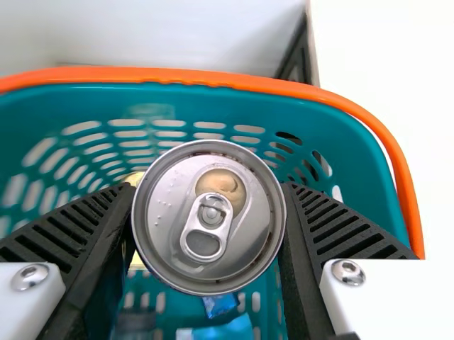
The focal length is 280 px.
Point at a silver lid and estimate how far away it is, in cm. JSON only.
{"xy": [167, 226], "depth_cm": 10.1}
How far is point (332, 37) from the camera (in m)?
0.269
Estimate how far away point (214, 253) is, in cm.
9.7
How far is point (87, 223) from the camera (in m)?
0.092
